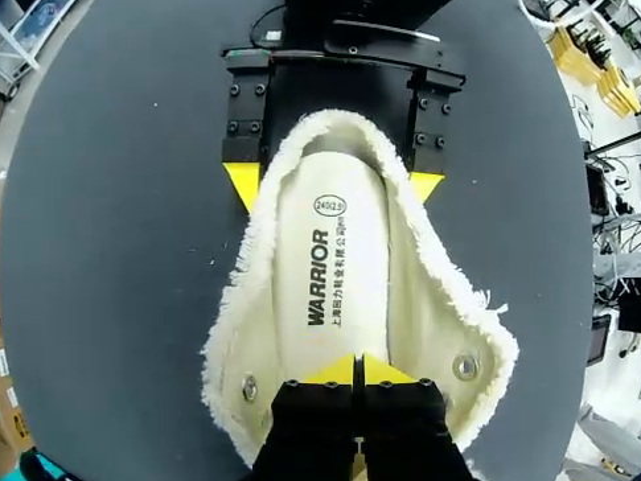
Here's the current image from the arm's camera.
- The surface at column 311, row 346 is how far from the camera?
- The surface at column 311, row 346 sits 136mm from the camera.
- Is the surface at column 258, row 229 or is the surface at column 263, row 127 the farther one from the camera?
- As for the surface at column 258, row 229 and the surface at column 263, row 127, the farther away is the surface at column 263, row 127.
- What depth would a depth sensor at the camera report for the surface at column 436, row 177?
- Measured from the camera, the surface at column 436, row 177 is 145mm away.
- How far are the surface at column 263, row 127 and the surface at column 258, row 229 from each other?
- The distance separating the surface at column 263, row 127 and the surface at column 258, row 229 is roughly 62mm.
- From the camera, how far is the surface at column 216, row 210?
- The surface at column 216, row 210 appears at a camera distance of 172mm.
- From the camera, how far is the surface at column 315, row 239?
- Along the camera's viewing axis, the surface at column 315, row 239 is 149mm out.
- Find the distance between the surface at column 514, row 194 and the camera.
- Seen from the camera, the surface at column 514, row 194 lies at a depth of 182mm.
